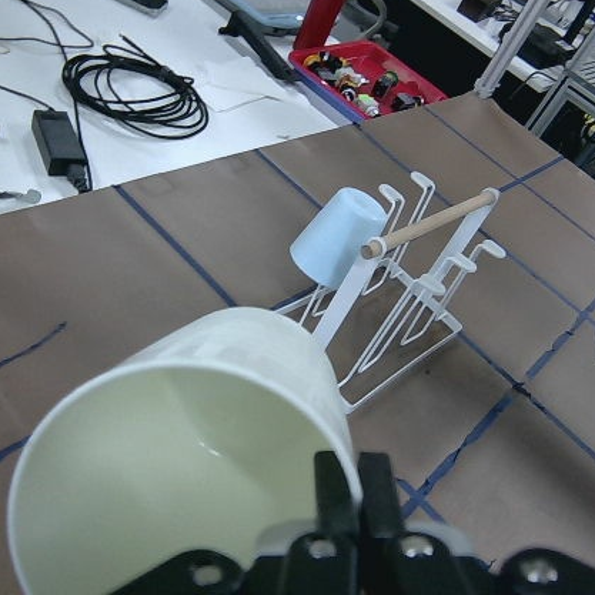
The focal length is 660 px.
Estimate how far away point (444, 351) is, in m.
0.789
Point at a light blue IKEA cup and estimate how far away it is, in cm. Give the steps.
Position in the image: (353, 217)
Edge pixels: (308, 274), (369, 196)
Size in the image = √((369 - 308)² + (274 - 196)²) = 99 px
True size ≈ 10.0 cm
Distance from the camera = focal length · true size / size in the image = 660 · 10.0 / 99 = 66.7 cm
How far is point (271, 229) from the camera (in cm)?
83.2
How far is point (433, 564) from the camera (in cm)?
10.9
